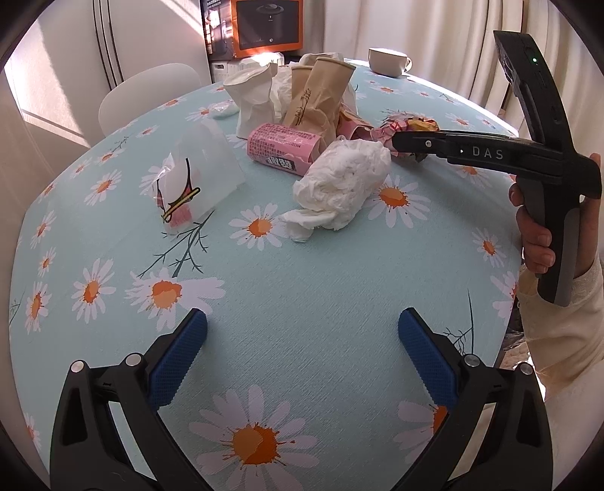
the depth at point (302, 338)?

11.0 centimetres.

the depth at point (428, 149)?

14.9 centimetres.

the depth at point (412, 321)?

9.6 centimetres.

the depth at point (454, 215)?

15.9 centimetres.

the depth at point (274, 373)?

10.0 centimetres.

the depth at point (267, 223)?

15.4 centimetres.

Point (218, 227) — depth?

15.2 centimetres.

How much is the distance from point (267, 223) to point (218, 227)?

3.5 centimetres.

